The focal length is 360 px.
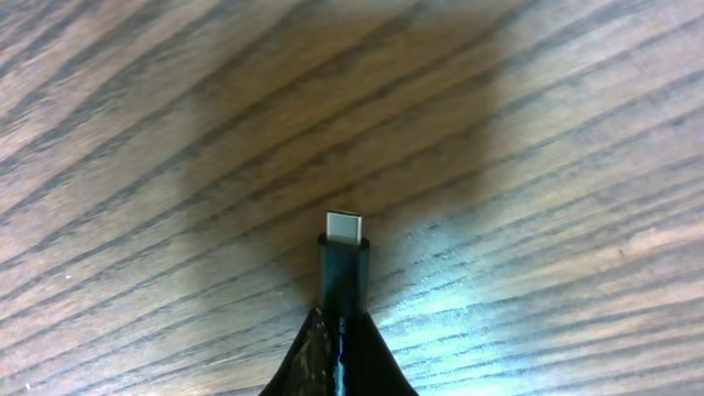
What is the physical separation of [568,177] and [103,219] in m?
0.110

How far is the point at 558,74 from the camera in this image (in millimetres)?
71

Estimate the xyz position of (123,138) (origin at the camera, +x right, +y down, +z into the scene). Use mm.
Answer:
(-51, -13, 80)

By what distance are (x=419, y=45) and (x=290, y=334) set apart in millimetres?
80

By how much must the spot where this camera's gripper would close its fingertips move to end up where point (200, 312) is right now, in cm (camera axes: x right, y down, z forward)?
(-4.1, -0.3, 0.3)

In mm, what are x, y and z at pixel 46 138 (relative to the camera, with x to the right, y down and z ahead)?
(-69, -13, 81)

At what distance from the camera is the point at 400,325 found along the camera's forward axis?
0.096 meters

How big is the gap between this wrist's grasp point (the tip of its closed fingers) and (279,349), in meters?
0.022

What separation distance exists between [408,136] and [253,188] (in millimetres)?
37

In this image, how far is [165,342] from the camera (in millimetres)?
103

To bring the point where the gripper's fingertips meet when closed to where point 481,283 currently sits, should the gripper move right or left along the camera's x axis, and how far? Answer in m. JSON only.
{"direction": "right", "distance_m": 0.034}

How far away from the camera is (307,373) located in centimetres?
6.1

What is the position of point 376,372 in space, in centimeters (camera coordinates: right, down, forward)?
(0.5, 3.0, 6.1)

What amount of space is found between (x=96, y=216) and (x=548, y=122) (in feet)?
0.352

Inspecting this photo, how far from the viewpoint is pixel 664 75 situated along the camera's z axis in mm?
70

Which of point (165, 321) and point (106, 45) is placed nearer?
point (106, 45)

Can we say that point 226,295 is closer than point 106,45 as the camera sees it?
No

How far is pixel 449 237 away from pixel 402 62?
4.2 cm

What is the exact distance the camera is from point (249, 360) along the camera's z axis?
0.104 meters

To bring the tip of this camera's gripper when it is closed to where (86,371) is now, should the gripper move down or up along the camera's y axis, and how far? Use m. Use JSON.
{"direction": "down", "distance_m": 0.019}

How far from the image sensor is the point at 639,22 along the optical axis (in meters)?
0.066

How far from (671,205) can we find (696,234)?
0.011 meters

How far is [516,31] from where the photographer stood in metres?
0.068

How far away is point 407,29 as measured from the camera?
6.9 cm
